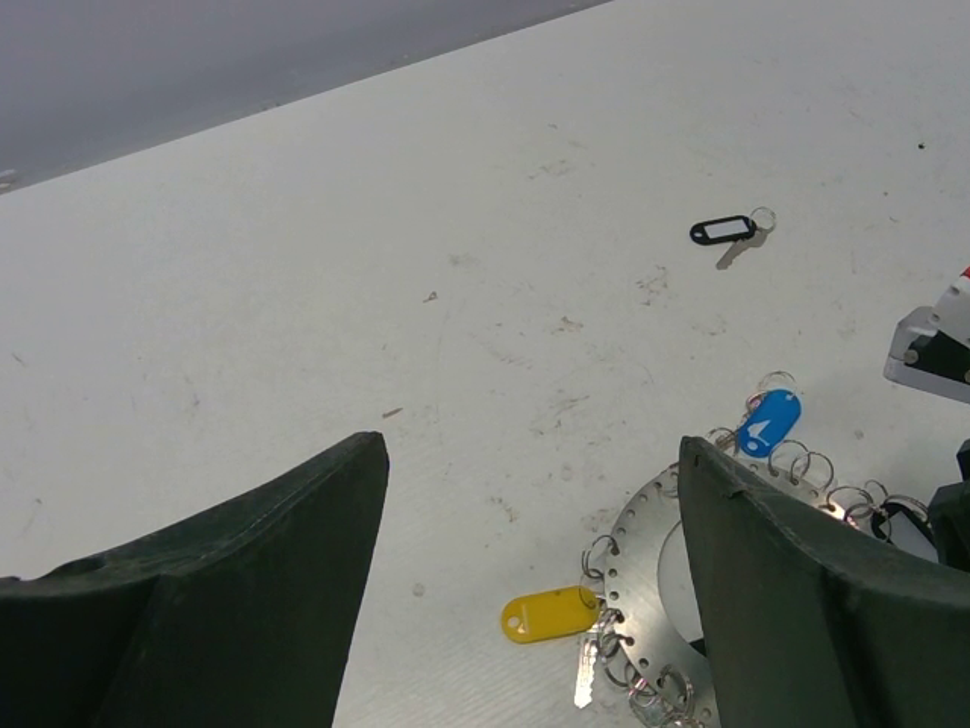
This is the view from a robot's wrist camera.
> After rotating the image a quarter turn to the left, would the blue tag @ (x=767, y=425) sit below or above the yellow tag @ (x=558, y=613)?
Above
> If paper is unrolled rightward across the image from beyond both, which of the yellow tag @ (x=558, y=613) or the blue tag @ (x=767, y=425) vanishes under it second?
The blue tag
